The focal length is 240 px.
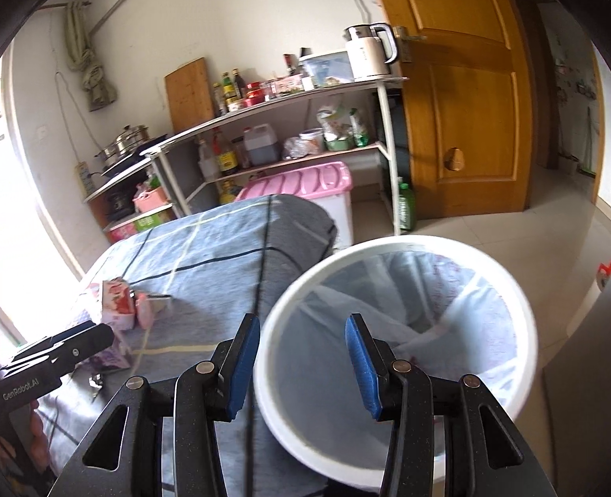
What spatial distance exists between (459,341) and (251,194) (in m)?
1.049

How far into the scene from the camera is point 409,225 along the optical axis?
110.4 centimetres

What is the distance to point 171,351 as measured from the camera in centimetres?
22.4

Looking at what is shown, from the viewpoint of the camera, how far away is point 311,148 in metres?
1.161

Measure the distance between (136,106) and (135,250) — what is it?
1.391 meters

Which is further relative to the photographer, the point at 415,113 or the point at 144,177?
the point at 144,177

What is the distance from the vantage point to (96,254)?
3.721 ft

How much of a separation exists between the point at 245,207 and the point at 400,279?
33.2 centimetres

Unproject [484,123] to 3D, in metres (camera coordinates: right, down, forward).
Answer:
(0.856, -0.612, 0.816)

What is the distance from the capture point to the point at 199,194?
1.253m

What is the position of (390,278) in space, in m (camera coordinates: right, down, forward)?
(0.101, 0.034, 0.276)

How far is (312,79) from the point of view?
78.3 centimetres

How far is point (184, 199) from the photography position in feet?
3.618

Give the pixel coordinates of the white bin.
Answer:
[396, 350]

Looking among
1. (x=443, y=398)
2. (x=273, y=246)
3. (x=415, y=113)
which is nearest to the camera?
(x=443, y=398)

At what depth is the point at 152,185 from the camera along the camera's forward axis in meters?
1.041

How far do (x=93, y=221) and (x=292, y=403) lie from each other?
167.7cm
